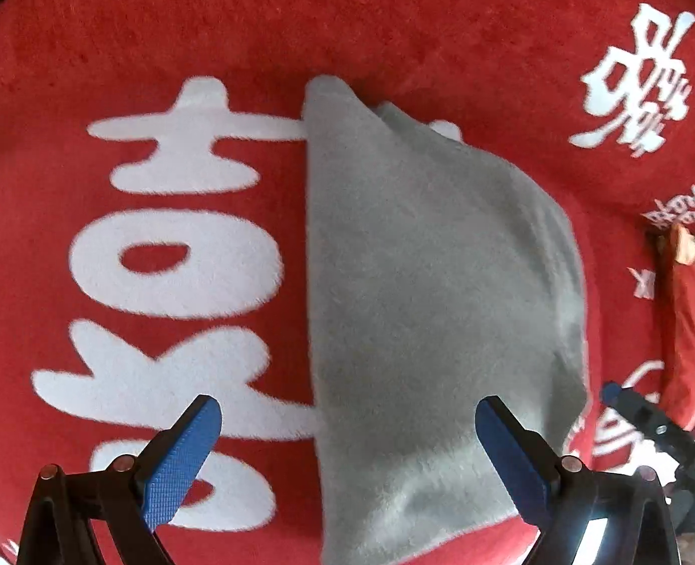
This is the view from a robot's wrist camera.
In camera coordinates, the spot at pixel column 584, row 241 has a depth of 12 in.
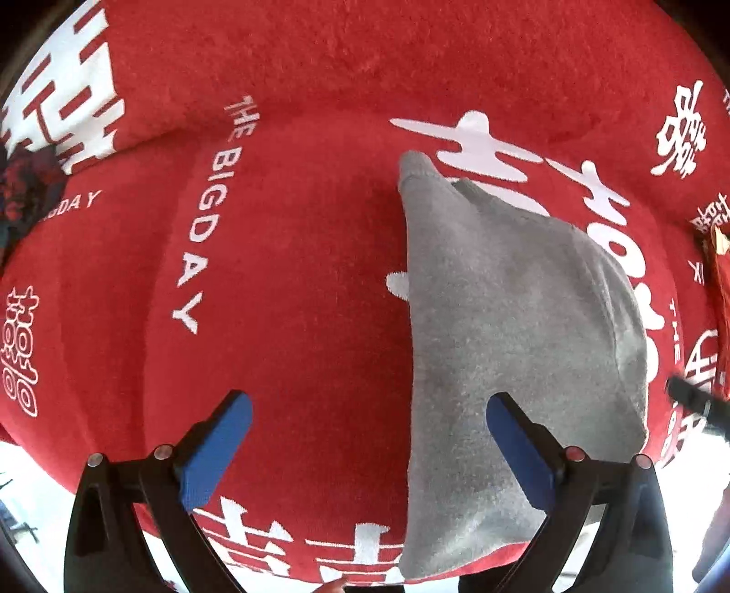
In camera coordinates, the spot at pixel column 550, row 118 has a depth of 8 in.
